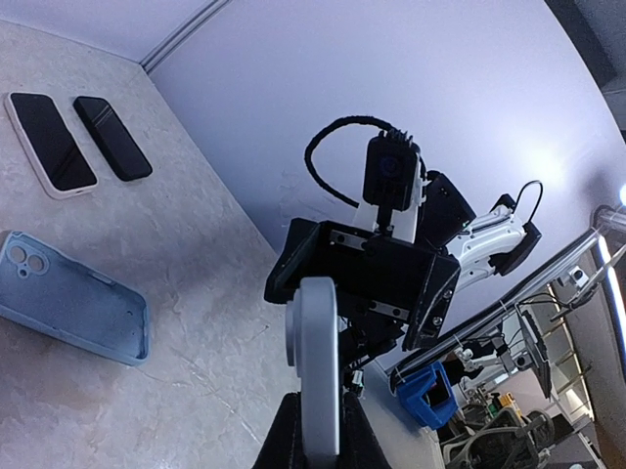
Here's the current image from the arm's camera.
The spot at pixel (461, 85) and the spot at pixel (598, 386): which is further from the camera? spot at pixel (598, 386)
Please estimate how far the spot at pixel (259, 56) lies from the spot at pixel (461, 85). (Unit: meters) 0.466
I want to know how far the spot at pixel (403, 365) is from the camera. (Unit: meters) 0.853
